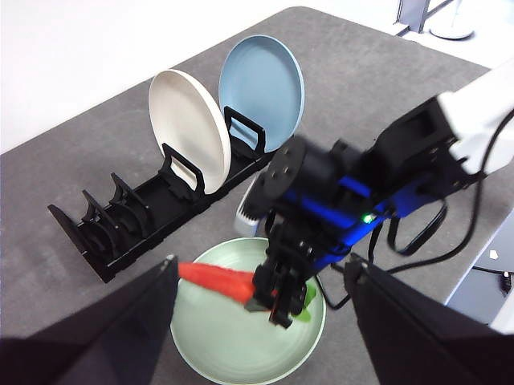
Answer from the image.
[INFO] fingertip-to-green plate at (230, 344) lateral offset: Left 4 centimetres
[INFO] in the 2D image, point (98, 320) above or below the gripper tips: Below
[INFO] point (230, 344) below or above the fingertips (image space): Below
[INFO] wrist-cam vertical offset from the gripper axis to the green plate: Down 27 centimetres
